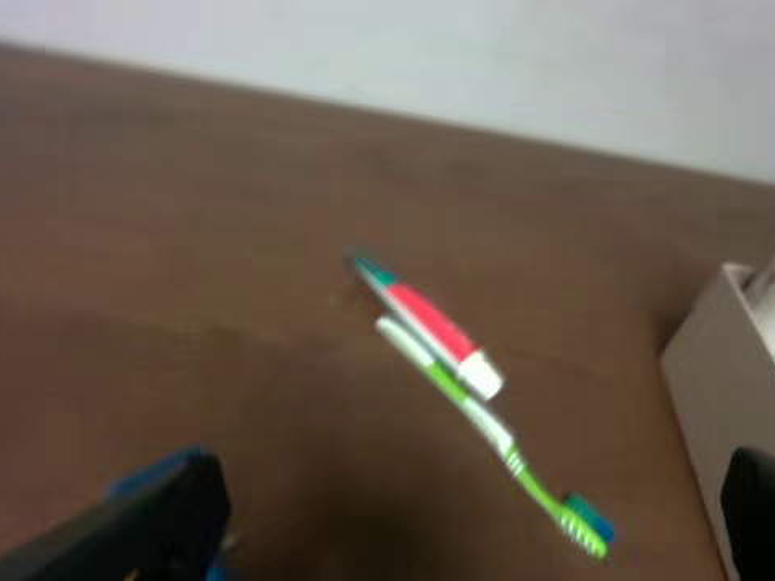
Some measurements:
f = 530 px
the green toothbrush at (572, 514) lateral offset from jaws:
right 5.7cm
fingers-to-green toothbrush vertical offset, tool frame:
down 14.9cm
